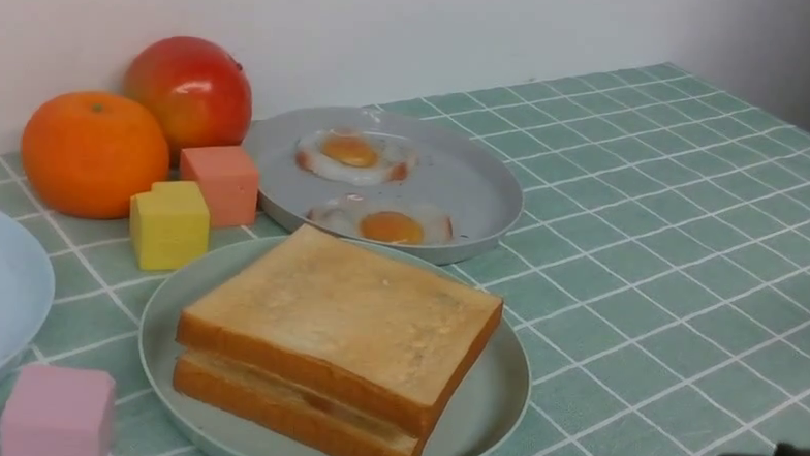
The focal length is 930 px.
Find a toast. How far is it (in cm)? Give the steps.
Pixel: (368, 330)
Edges: (230, 279), (467, 371)
Apparent span = sqrt((467 - 230)^2 + (371 - 279)^2) = 254 px
Physical span: about 11.4 cm
Distance = focal length * physical span / apparent span = 930 * 11.4 / 254 = 41.7 cm
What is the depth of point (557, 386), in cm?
47.6
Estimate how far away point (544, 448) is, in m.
0.433
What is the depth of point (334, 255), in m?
0.453
